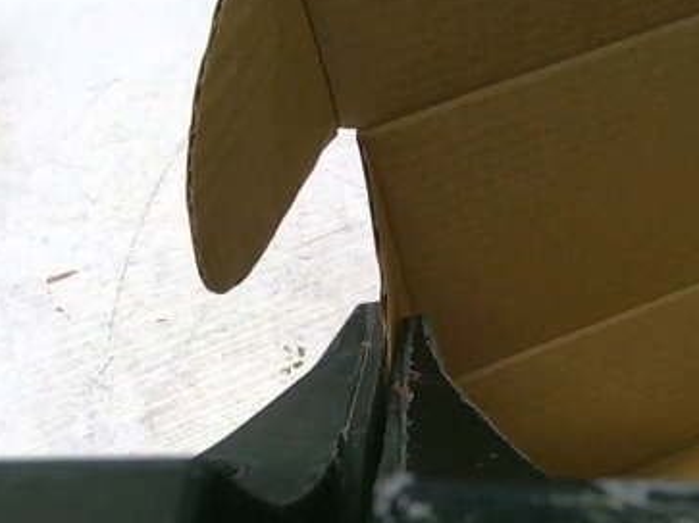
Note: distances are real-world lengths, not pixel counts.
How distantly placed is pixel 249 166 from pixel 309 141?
0.013m

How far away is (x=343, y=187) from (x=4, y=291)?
0.470 ft

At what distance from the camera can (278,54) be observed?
0.114 meters

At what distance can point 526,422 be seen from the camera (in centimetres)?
19.2

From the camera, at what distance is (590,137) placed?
0.460 ft

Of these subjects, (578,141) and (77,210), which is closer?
(578,141)

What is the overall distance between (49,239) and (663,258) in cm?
25.8

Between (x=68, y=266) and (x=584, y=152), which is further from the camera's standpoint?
(x=68, y=266)

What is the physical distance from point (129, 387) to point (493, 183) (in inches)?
7.03

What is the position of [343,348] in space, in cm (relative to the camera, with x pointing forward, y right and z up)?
(11.9, -0.1, -1.4)

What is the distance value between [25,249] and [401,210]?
23.7cm

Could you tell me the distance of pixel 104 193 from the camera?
343 millimetres

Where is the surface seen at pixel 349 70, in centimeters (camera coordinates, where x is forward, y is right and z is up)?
(12.3, 0.0, 3.1)

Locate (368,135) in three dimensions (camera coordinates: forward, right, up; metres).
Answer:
(0.132, 0.004, 0.022)

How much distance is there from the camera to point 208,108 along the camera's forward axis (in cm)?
11.0

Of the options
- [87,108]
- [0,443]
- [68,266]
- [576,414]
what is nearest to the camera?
[576,414]

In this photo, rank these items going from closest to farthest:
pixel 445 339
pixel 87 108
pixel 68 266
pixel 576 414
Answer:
pixel 445 339, pixel 576 414, pixel 68 266, pixel 87 108

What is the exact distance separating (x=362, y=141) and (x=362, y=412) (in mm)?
56

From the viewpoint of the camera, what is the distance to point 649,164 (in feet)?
0.484

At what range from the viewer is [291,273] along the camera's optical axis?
29.2 centimetres

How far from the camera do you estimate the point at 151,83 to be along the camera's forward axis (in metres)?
0.388

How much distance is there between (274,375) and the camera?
0.870 feet

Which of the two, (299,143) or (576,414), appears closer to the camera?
(299,143)
